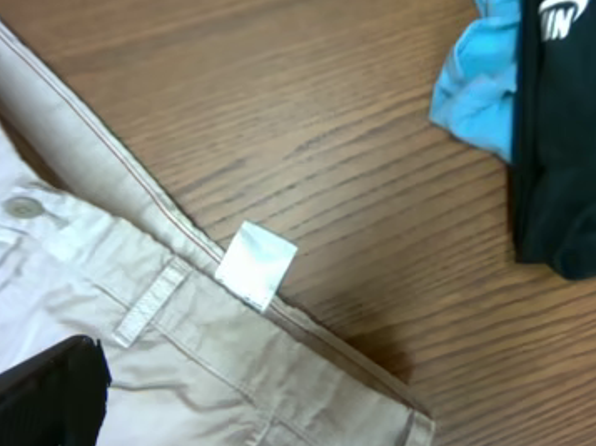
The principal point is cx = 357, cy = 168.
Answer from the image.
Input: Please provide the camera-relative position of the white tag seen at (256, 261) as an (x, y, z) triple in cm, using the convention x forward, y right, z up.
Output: (32.1, -6.0, -5.5)
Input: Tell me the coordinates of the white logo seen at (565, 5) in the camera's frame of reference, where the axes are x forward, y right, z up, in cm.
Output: (26.8, 10.3, 8.0)
